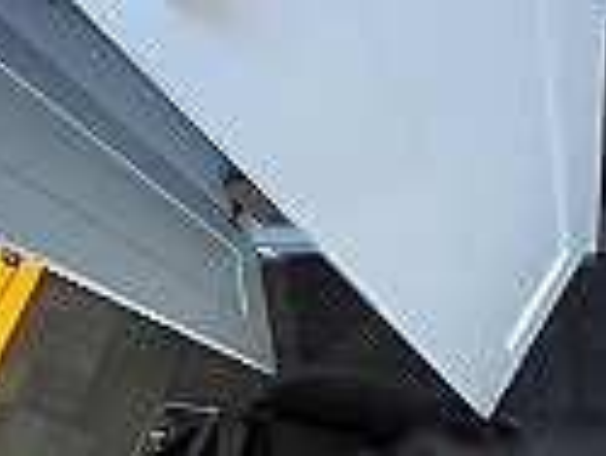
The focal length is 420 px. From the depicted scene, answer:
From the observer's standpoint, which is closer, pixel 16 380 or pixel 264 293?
pixel 264 293

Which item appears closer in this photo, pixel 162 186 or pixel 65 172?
pixel 65 172

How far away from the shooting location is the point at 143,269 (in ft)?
2.28

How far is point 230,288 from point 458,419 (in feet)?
1.73

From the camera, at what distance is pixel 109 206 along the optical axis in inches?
27.30

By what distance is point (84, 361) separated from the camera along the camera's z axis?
1335 millimetres

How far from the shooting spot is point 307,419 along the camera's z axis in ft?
3.09

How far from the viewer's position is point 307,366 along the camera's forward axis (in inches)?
39.34

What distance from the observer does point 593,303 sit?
0.80 m

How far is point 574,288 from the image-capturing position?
2.712 feet

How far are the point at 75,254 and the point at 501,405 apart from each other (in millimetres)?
774

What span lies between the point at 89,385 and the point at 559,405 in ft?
4.05

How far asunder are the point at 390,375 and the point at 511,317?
336 millimetres

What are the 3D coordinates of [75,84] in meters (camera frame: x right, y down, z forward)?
(-0.415, -0.261, 0.758)

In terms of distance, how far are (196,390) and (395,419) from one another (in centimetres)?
52.5

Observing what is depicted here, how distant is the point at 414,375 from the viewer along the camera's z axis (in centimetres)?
88.2

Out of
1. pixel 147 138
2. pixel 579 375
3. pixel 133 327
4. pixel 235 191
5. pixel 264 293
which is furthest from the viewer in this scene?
pixel 133 327

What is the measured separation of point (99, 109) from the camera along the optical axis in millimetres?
792

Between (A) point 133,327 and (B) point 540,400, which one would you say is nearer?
(B) point 540,400

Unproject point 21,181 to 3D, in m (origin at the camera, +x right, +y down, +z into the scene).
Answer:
(-0.382, -0.063, 0.560)

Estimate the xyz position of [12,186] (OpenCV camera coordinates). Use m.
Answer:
(-0.383, -0.054, 0.543)

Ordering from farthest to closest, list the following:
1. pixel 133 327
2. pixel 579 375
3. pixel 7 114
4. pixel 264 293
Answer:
1. pixel 133 327
2. pixel 264 293
3. pixel 579 375
4. pixel 7 114

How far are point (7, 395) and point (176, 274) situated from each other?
113.3 cm
